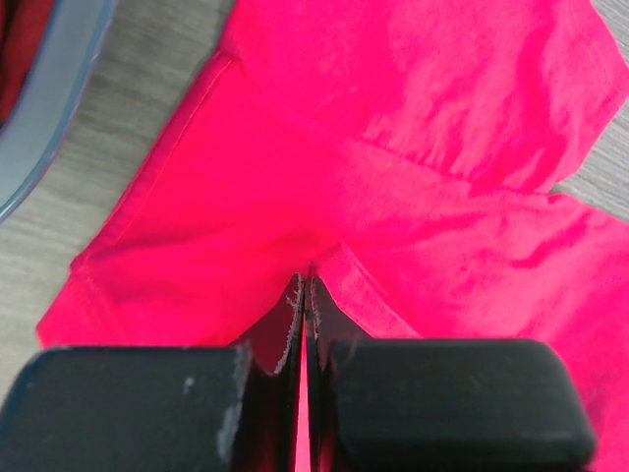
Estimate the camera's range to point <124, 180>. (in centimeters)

about 16.5 centimeters

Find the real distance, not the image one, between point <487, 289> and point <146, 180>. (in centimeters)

about 19.1 centimeters

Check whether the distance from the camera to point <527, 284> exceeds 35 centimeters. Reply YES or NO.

NO

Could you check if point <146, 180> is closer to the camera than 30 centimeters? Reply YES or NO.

YES

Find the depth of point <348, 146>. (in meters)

about 0.186 meters

